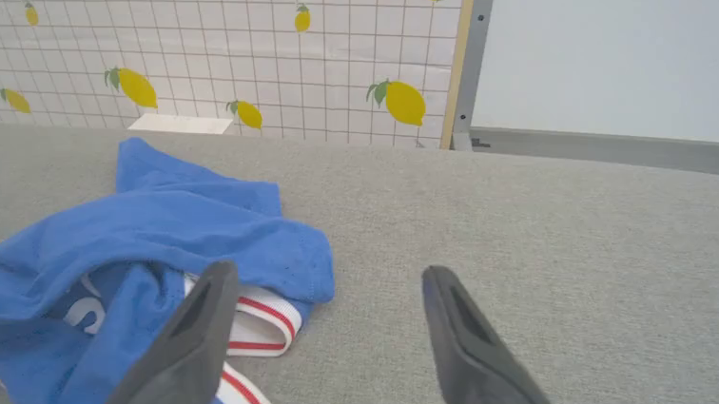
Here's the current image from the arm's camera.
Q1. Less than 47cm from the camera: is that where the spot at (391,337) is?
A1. Yes.

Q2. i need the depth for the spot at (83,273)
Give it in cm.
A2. Around 19.9cm.

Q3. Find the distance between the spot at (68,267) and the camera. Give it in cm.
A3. Around 19.9cm.

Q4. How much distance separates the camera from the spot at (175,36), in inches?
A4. Around 33.5in.

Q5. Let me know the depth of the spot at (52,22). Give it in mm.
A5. Around 860mm.

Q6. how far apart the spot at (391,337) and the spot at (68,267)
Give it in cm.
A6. Around 17.3cm.

